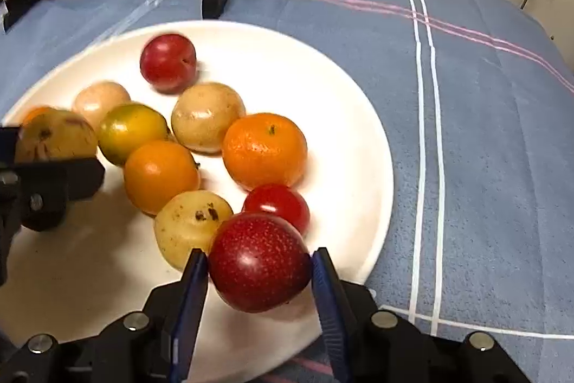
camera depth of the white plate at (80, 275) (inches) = 6
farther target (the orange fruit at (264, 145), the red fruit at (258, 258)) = orange fruit
